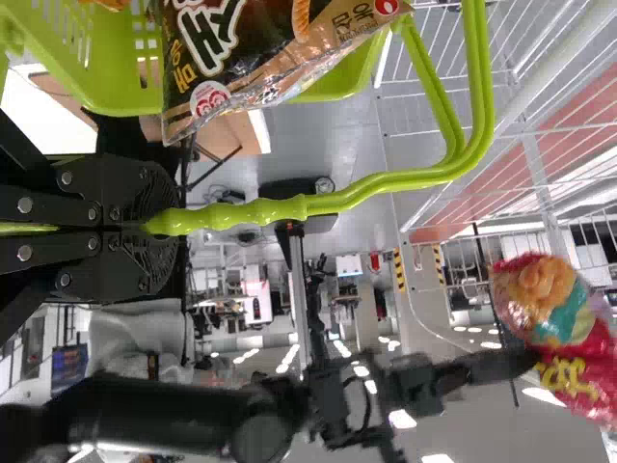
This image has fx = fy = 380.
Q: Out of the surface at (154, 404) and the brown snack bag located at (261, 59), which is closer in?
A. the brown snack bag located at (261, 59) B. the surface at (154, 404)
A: A. the brown snack bag located at (261, 59)
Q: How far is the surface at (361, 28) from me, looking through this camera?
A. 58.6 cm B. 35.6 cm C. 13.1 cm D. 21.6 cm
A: D. 21.6 cm
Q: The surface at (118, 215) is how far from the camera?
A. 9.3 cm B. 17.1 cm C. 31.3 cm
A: B. 17.1 cm
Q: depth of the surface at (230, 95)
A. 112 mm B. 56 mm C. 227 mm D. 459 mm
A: C. 227 mm
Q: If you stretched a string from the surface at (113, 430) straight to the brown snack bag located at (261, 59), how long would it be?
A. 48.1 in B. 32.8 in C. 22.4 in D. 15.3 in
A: D. 15.3 in
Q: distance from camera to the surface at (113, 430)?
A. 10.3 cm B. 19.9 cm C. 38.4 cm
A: C. 38.4 cm
